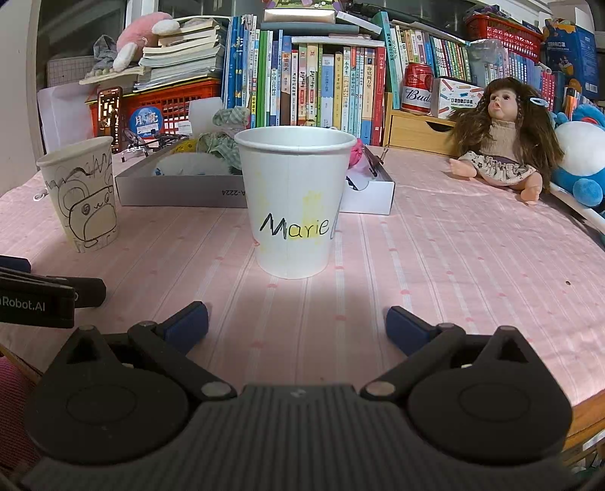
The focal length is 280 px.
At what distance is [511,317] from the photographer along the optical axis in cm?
15.3

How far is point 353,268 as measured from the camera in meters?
0.20

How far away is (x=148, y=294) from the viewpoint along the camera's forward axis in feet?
0.54

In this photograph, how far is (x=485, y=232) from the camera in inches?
10.14

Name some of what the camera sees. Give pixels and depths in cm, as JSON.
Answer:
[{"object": "doll", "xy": [499, 140], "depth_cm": 39.0}]

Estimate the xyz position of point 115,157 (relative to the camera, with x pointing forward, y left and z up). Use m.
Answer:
(0.497, 0.399, 0.182)

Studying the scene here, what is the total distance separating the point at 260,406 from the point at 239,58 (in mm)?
633

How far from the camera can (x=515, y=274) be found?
0.19 meters

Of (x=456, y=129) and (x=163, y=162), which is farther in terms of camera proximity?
(x=456, y=129)

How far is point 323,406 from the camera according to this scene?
0.05m

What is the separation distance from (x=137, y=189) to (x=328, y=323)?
24.3 cm

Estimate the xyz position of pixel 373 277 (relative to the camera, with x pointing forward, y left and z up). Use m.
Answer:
(0.189, -0.051, -0.025)

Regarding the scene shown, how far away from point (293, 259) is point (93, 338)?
0.420 ft

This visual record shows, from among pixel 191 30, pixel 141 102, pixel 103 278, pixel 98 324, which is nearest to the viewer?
pixel 98 324

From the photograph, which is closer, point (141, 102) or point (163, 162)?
point (163, 162)

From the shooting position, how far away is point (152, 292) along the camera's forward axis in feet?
0.54

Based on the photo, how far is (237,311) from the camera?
159 millimetres

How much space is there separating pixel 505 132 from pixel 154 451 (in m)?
0.58
